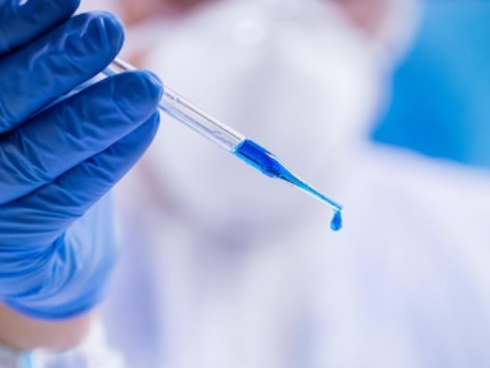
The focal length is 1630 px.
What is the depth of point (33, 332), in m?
0.716
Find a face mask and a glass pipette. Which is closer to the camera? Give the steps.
Face mask: at (262, 99), depth ≈ 95.7 cm
Glass pipette: at (229, 139), depth ≈ 52.6 cm
Comparison: 52.6 < 95.7
Closer: glass pipette
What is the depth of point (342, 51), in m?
0.981
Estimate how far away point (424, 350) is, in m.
0.999
